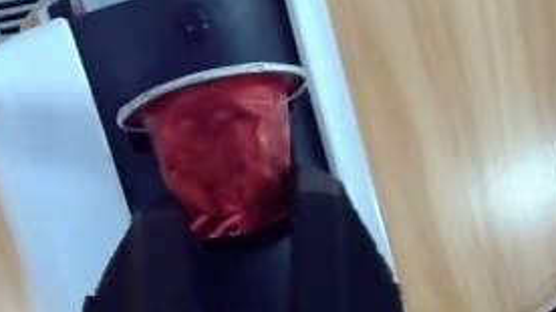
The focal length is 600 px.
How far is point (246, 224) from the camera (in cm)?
11.2
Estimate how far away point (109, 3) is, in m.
0.133
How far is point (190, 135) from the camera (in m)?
0.112
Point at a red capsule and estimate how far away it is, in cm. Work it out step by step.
Location: (222, 151)
Edges: (216, 81), (251, 232)
Apparent span = √((251 − 216)² + (232 − 81)²) = 155 px
Actual span ≈ 2.9 cm
Depth = focal length × actual span ÷ apparent span = 600 × 2.9 ÷ 155 = 11.2 cm
